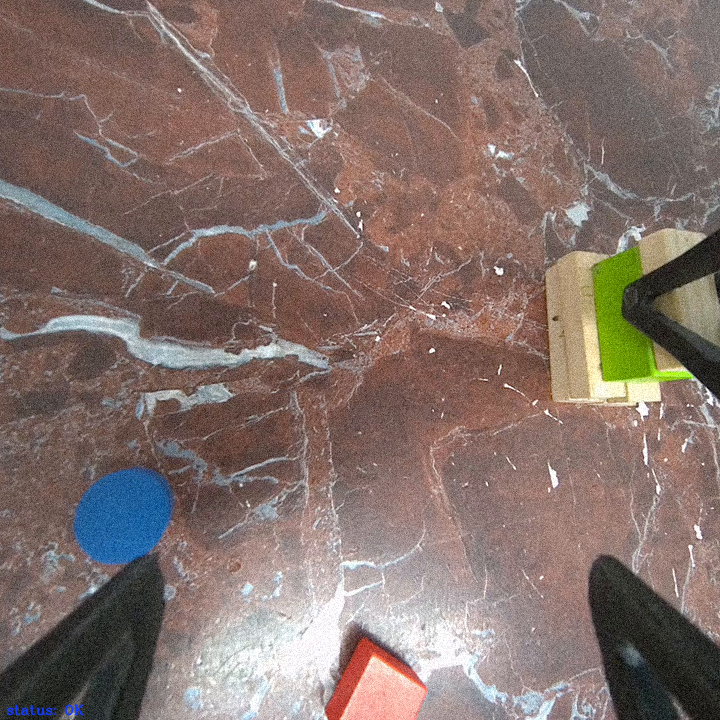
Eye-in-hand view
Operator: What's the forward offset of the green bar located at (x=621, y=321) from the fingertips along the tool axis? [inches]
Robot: 5.2 inches
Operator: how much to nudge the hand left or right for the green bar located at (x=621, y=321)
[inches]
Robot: Right: 4.9 inches
